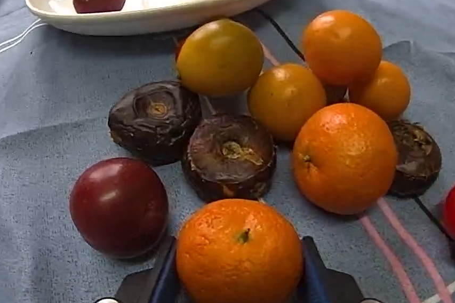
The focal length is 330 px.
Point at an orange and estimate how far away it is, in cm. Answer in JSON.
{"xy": [238, 262], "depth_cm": 9.4}
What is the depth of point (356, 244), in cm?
13.0
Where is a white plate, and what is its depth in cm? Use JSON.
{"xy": [158, 12], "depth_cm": 17.6}
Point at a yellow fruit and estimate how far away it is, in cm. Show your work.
Pixel: (220, 60)
Endpoints: (179, 73), (261, 45)
Apparent size = √((261 − 179)² + (73 − 45)²) = 87 px
Physical size ≈ 4.1 cm
Depth = focal length × physical size ÷ apparent size = 330 × 4.1 ÷ 87 = 15.6 cm
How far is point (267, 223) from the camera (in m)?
0.10
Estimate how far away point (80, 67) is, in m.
0.20
